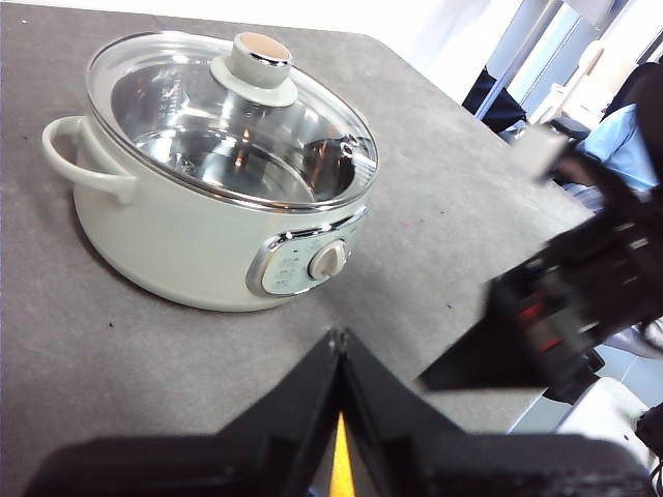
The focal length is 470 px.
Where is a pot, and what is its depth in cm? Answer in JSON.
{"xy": [186, 233], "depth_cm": 32.8}
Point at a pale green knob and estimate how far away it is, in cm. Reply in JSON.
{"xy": [258, 65], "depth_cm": 34.6}
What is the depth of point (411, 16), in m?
1.195
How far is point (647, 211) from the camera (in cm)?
24.5
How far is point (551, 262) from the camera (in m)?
0.269
